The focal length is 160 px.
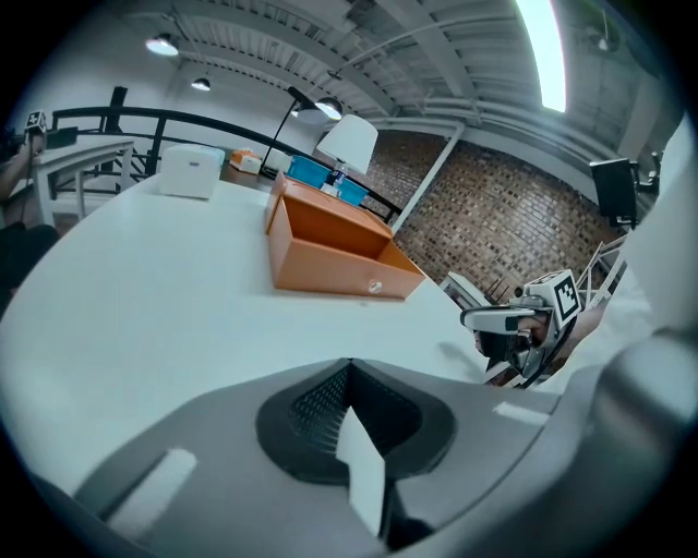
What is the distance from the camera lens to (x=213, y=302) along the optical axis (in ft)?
0.365

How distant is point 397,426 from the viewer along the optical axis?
0.061 meters

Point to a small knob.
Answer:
(375,288)

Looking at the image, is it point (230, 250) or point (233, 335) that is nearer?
point (233, 335)

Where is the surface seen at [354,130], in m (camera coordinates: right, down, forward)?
(0.018, -0.556, 0.492)

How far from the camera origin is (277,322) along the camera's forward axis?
13.3cm

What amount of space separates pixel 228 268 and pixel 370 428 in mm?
184

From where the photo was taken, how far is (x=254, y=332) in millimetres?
114

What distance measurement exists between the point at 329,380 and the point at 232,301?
0.349 ft

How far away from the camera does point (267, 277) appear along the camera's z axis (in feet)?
0.553

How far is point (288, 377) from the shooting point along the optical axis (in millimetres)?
74

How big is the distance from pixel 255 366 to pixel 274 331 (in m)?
0.033

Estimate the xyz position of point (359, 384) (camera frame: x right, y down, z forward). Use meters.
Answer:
(0.006, 0.064, 0.089)

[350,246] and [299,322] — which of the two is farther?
[350,246]

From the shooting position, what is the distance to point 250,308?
0.128 meters

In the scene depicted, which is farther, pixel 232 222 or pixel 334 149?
pixel 334 149

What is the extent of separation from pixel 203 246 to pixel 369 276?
0.200m

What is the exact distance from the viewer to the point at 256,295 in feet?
0.466
